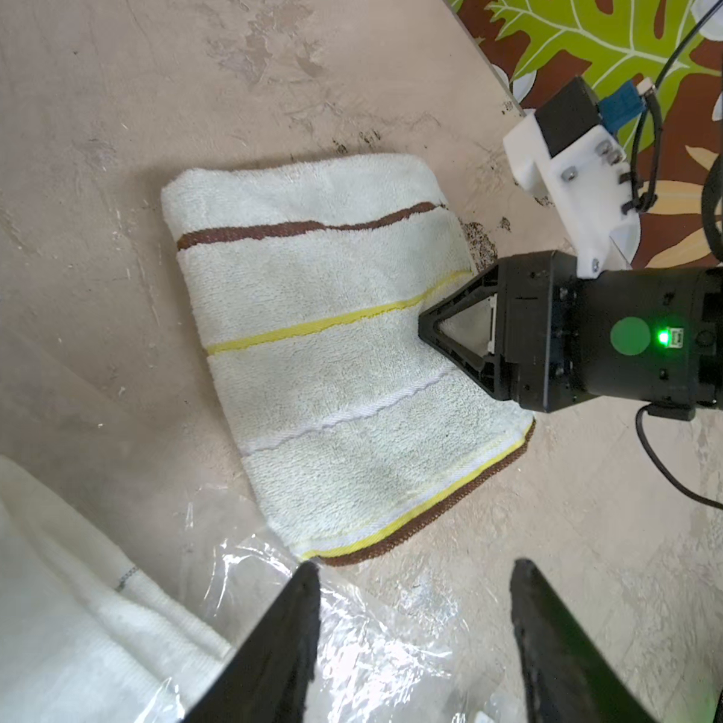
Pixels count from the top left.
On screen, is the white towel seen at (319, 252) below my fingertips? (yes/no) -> No.
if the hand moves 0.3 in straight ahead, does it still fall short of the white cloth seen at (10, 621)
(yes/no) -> Yes.
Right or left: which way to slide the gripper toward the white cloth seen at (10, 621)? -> Left.
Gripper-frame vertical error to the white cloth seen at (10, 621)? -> Down: 1.7 in.
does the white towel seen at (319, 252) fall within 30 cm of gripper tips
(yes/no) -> Yes.
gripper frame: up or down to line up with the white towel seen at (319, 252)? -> Up.
